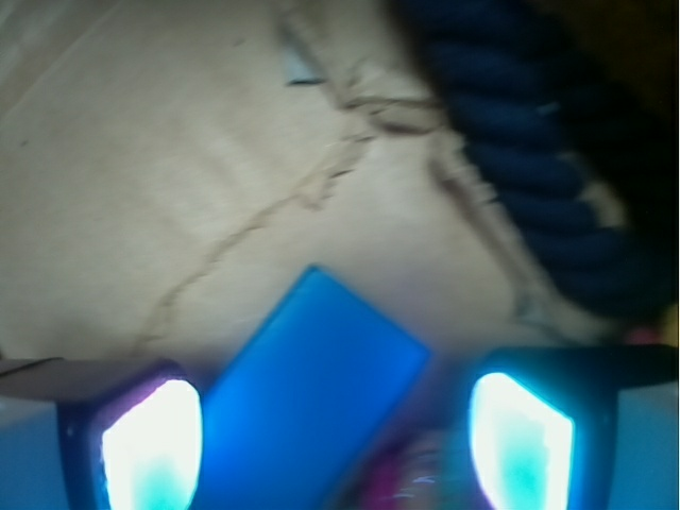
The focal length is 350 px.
(1) Could you estimate how far the surface at column 286, row 432 is from the camera? Roughly is fine.
Solution: About 0.06 m.
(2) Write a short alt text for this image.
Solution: Gripper fingers on either side of a blue block on a worn tan surface, with dark blue rope nearby.
(3) How far away does the blue block seen at column 308, row 392 sit from the point where this was shot? Roughly is fine.
Solution: 0.06 m from the camera.
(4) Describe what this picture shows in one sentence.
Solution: A bright blue rectangular block lies on a creased, torn tan surface near a thick navy rope, with two glowing gripper fingers at the bottom corners.
